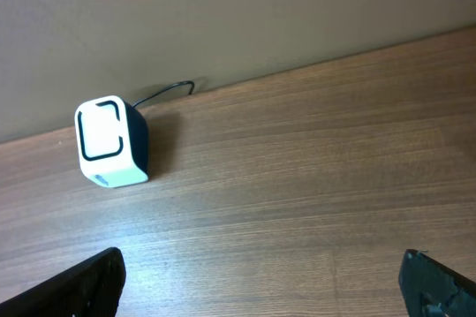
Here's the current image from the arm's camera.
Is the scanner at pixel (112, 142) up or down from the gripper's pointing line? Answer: It's down in the gripper's frame.
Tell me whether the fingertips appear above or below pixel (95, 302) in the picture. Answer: In the picture, the fingertips are above pixel (95, 302).
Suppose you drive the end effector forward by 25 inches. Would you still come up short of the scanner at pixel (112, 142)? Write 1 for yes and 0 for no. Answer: 0
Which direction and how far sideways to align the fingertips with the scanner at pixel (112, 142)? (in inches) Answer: 8.7 inches left, more or less.
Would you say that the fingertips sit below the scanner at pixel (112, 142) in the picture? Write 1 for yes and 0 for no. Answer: 1.
